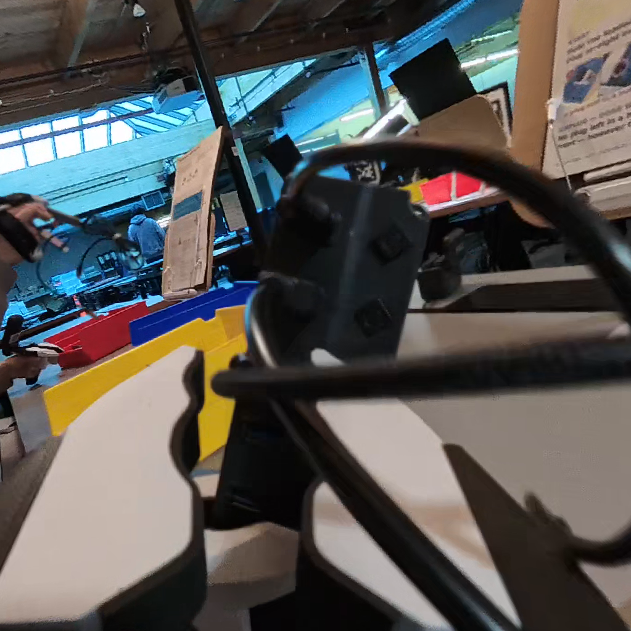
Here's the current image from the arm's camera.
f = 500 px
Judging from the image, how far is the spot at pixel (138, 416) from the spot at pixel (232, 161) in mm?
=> I'd say 1773 mm.
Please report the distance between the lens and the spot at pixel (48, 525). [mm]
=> Its depth is about 68 mm.
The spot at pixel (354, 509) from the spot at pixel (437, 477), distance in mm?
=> Estimated: 25 mm.
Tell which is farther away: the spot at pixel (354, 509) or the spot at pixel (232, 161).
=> The farther one is the spot at pixel (232, 161).
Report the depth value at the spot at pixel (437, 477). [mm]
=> 87 mm.
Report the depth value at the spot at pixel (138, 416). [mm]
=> The spot at pixel (138, 416) sits about 95 mm away.
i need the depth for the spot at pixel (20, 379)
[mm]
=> Somewhere near 1230 mm.
